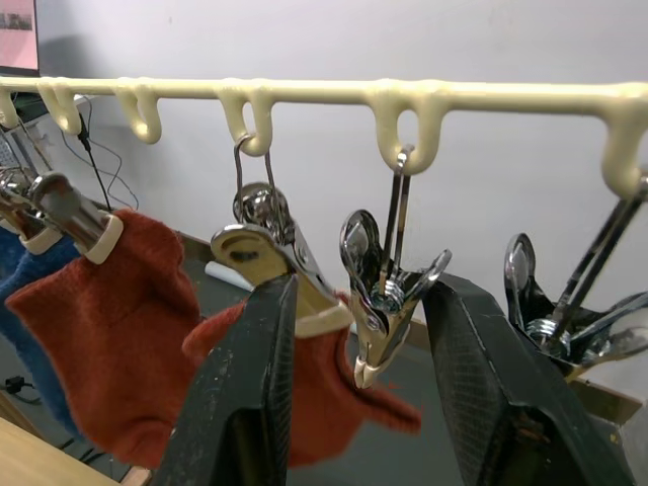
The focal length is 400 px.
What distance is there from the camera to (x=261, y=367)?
6.6 cm

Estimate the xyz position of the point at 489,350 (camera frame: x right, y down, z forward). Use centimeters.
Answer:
(2.8, 1.9, 6.7)

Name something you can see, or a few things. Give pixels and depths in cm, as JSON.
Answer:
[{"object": "shiny metal clip", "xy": [389, 288], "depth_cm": 10.0}]

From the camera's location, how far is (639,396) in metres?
0.85

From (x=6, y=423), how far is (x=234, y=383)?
0.33m

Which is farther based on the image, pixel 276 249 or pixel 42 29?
pixel 42 29

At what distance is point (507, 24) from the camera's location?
0.64 m

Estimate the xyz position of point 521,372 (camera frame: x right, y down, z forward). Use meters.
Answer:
(0.032, 0.021, 0.063)

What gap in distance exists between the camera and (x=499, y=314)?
2.97 inches

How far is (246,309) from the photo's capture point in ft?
0.26

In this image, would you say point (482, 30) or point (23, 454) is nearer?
point (23, 454)

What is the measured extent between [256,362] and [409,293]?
4.7cm

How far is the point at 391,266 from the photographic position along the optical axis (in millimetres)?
103

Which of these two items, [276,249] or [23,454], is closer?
[276,249]

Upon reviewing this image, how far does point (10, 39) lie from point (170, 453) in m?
1.23

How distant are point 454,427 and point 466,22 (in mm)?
748

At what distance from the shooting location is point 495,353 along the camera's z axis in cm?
6.6

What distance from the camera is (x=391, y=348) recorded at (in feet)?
0.39
